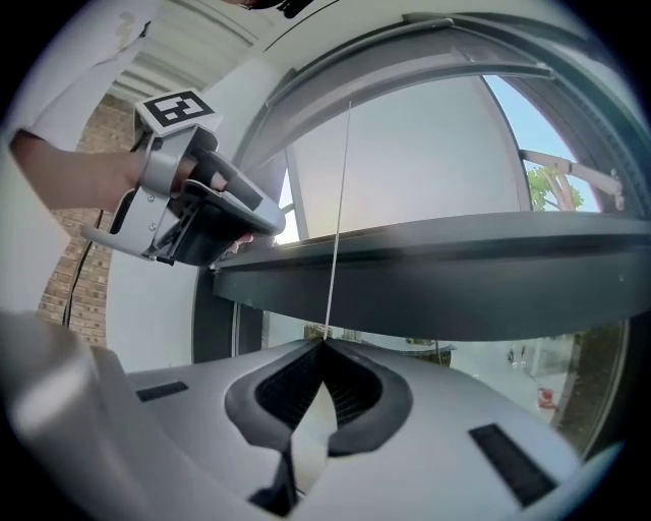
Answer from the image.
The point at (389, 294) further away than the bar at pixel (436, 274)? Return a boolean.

True

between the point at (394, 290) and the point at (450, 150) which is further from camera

point at (450, 150)

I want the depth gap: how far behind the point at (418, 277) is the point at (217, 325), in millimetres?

274

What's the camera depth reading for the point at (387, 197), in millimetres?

455

